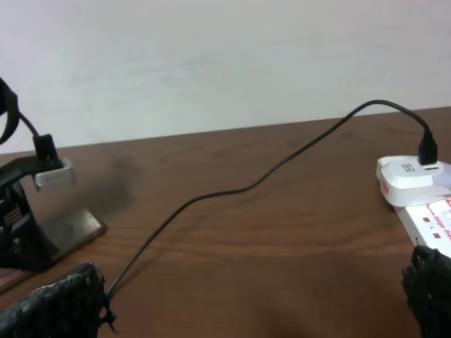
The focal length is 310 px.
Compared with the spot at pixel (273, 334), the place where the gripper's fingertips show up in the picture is higher.
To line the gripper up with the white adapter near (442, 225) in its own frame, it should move 0.187 m right and 0.097 m down.
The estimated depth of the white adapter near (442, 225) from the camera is 0.287 m.
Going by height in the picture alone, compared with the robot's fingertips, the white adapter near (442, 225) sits higher.
